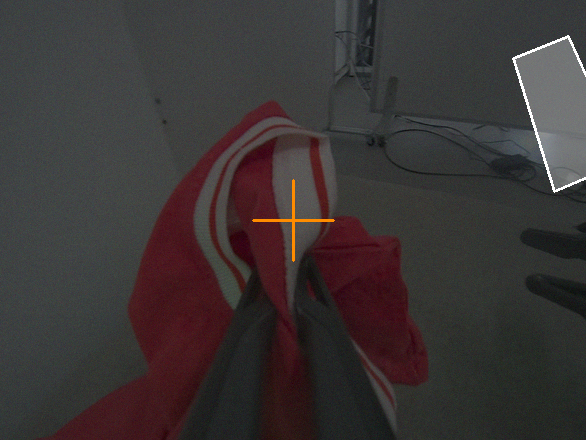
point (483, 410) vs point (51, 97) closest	Point (483, 410).
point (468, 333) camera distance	27.2 centimetres.
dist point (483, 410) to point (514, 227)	24.4 centimetres.
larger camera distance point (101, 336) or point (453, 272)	Point (101, 336).
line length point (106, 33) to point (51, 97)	9.9 centimetres.
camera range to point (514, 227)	37.8 centimetres.
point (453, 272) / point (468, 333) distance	7.2 centimetres.
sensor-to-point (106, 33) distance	32.7 centimetres.
